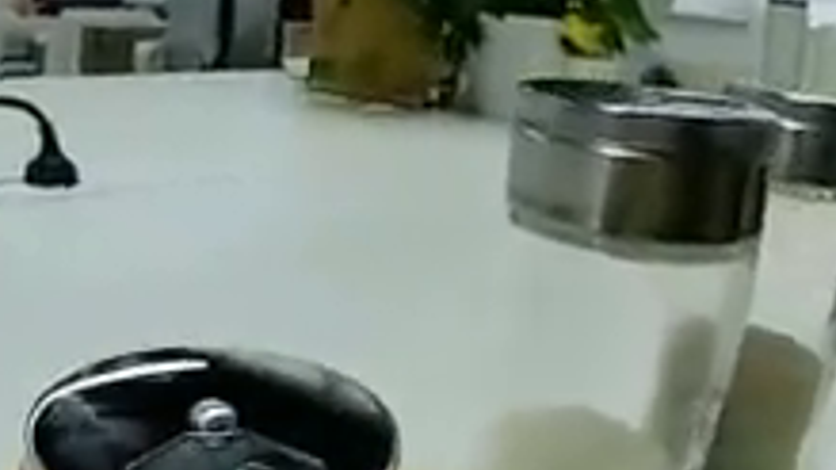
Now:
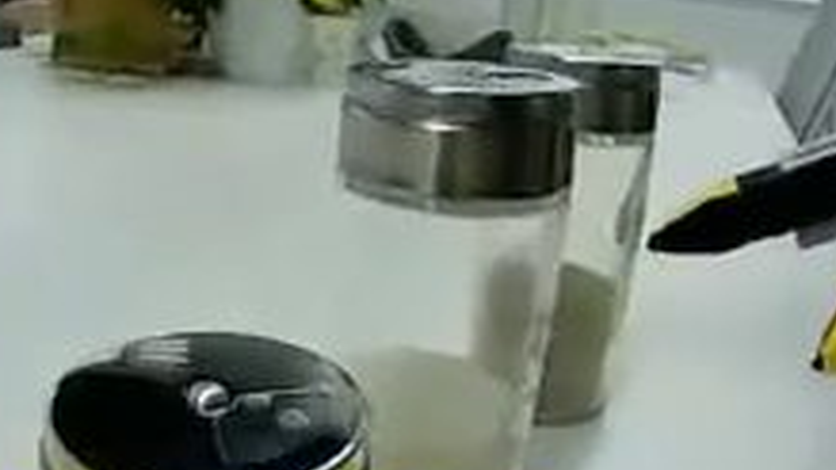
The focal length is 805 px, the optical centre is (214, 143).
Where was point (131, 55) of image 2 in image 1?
[388, 84]
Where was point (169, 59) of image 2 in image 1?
[427, 91]
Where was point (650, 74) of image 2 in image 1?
out of view
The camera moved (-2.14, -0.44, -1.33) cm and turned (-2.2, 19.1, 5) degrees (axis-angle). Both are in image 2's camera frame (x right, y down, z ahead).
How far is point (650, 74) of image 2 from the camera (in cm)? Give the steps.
In image 1: out of view, so can't triangulate
Estimated depth ≈ 22.2 cm
